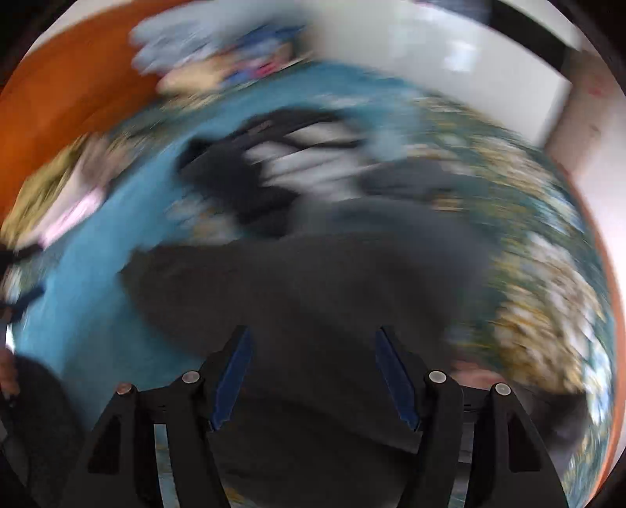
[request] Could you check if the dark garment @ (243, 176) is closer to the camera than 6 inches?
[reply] no
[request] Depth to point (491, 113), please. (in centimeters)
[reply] 89.6 centimeters
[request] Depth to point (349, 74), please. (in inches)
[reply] 36.0 inches
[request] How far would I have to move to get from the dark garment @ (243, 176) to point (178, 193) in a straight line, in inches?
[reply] 6.5 inches
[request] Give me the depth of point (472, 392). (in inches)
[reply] 2.6 inches
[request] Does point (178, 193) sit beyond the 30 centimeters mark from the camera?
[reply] yes
